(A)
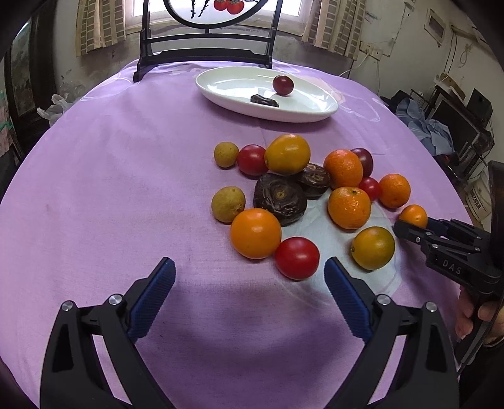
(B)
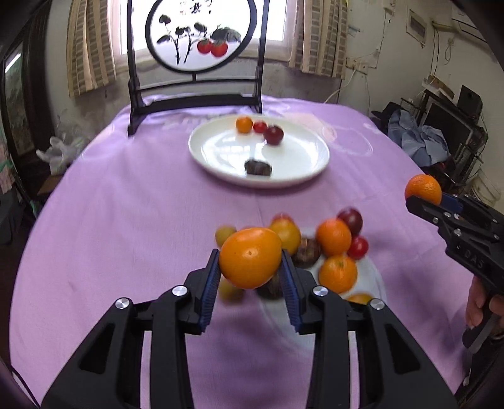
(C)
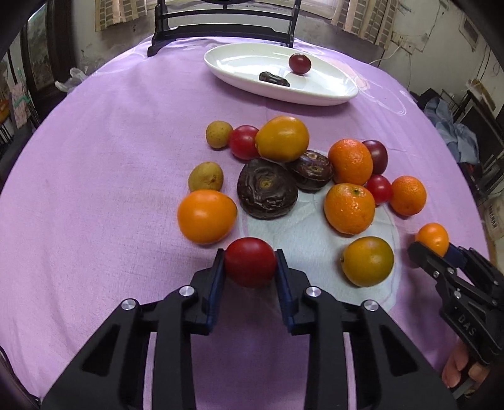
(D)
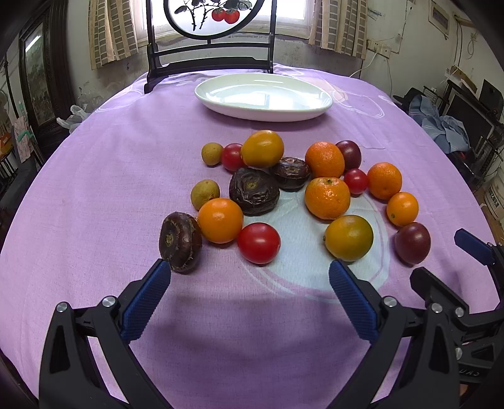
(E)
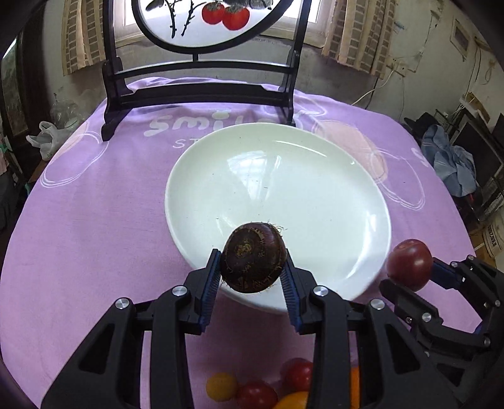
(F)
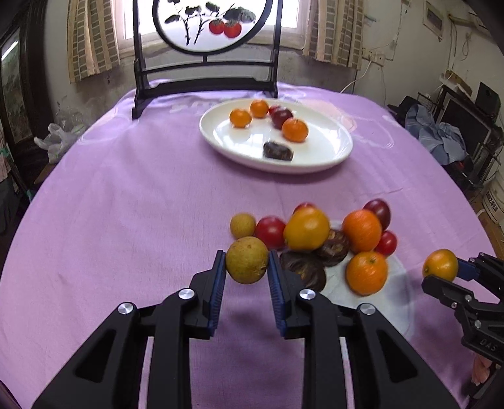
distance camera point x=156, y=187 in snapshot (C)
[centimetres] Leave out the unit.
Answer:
15
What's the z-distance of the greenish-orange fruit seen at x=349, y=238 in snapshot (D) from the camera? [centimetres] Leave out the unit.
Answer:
13
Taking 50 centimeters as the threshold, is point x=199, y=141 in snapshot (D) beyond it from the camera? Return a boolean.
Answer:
False
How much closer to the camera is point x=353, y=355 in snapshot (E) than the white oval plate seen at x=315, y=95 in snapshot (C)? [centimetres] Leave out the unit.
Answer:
7
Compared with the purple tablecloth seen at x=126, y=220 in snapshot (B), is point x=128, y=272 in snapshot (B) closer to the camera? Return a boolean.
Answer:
True
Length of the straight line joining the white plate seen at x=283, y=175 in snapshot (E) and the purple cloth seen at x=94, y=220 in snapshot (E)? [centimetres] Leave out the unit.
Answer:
25
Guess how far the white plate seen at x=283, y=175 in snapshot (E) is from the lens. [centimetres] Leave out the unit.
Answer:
25
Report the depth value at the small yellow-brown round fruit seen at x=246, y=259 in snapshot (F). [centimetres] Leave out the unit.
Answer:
11
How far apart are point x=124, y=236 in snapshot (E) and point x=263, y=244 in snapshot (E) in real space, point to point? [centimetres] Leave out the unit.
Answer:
16
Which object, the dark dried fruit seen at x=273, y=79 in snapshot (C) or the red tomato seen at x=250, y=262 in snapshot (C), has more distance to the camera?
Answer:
dark dried fruit
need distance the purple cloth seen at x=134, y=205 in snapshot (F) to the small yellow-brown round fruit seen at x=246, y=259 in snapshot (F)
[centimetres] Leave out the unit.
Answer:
18
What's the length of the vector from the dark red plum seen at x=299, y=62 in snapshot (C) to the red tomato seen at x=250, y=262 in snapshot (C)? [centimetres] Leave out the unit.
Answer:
33
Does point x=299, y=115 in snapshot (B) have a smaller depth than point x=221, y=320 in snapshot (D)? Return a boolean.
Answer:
False
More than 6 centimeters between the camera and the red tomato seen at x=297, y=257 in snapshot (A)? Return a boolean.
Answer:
True
